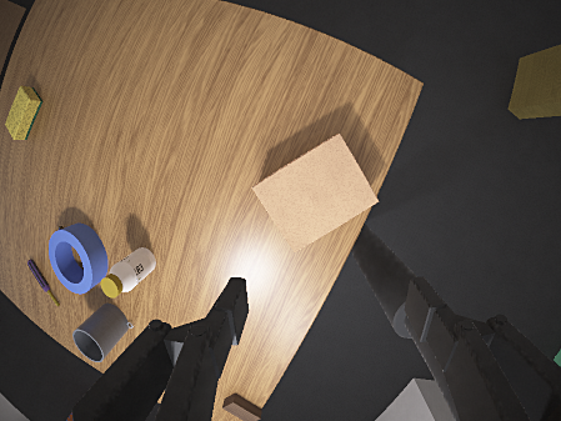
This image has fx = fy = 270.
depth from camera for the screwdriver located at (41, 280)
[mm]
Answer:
around 420 mm
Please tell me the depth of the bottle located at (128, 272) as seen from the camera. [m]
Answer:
around 0.326 m
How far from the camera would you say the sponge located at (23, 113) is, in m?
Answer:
around 0.324 m
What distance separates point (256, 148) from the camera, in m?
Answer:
around 0.359 m
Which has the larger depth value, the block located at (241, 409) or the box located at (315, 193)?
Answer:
the block
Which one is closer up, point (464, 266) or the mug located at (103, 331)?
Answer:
the mug located at (103, 331)
